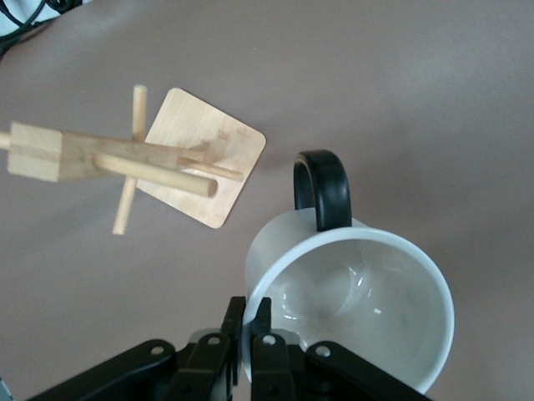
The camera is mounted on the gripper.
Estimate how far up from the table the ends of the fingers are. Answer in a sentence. To bring its tips level with the table, the hand must descend 342 millimeters.
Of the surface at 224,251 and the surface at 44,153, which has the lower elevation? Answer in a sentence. The one that's lower is the surface at 224,251.
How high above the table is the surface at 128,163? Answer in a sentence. Measured up from the table, the surface at 128,163 is at 319 millimeters.
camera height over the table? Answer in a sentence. The lens's height over the table is 497 millimeters.
